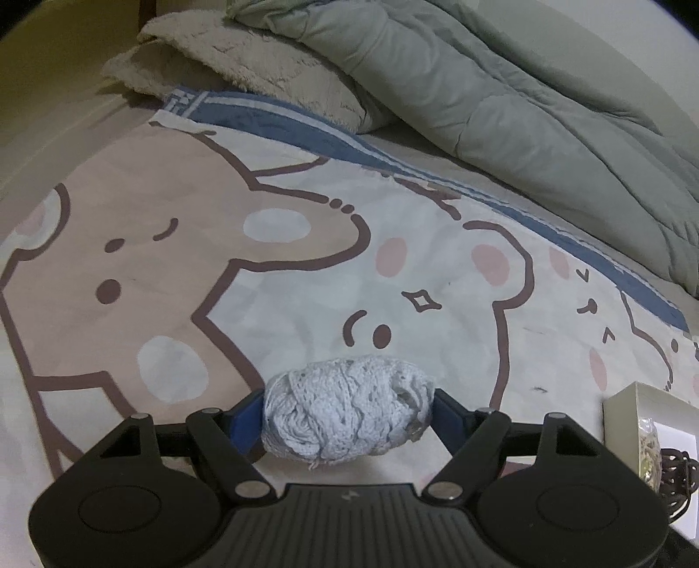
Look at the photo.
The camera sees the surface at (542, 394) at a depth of 252 millimeters.
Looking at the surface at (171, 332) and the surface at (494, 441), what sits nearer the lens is the surface at (494, 441).
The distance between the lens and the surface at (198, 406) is 196 millimeters.
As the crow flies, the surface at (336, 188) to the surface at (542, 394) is 293 millimeters.
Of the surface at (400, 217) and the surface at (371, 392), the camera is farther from the surface at (400, 217).
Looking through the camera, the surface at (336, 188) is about 334 millimeters away.
